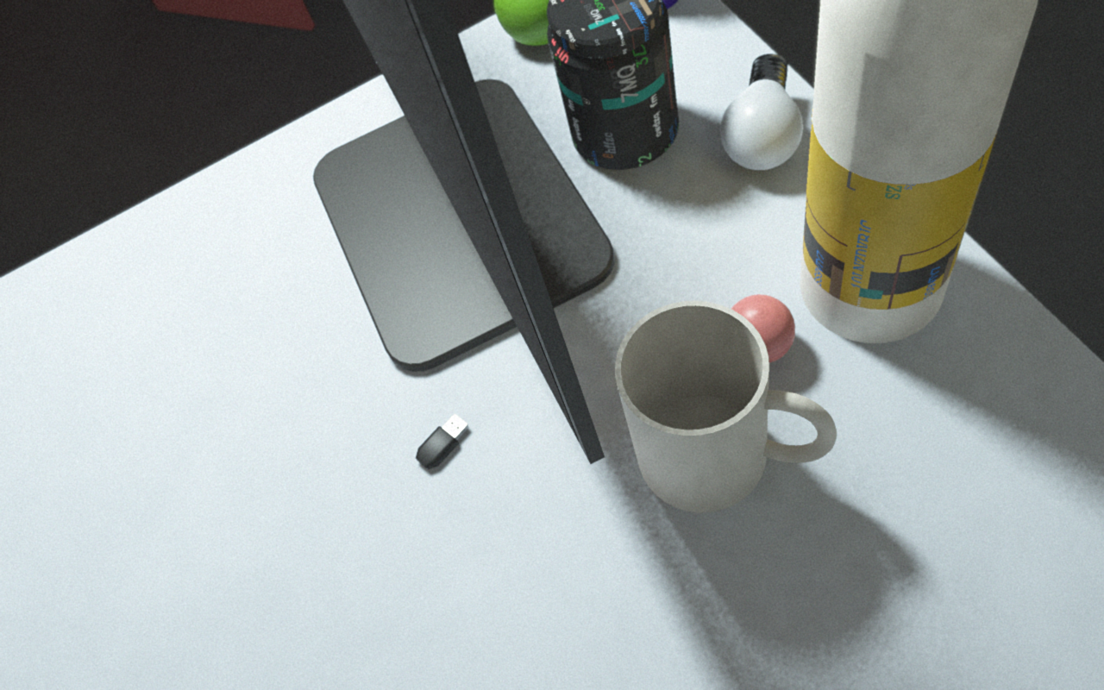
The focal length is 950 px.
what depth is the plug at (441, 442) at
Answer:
59.9 cm.
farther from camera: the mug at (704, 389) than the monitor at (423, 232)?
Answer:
No.
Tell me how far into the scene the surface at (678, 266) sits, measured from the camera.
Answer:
64.2 cm.
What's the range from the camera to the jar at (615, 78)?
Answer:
60.7 cm.
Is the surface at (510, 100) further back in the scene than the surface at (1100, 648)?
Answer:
Yes.
